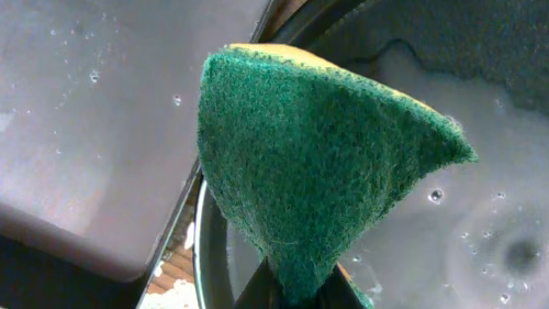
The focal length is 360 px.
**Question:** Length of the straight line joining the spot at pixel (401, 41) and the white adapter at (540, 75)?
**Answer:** not in this picture

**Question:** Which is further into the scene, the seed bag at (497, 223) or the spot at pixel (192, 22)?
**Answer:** not in the image

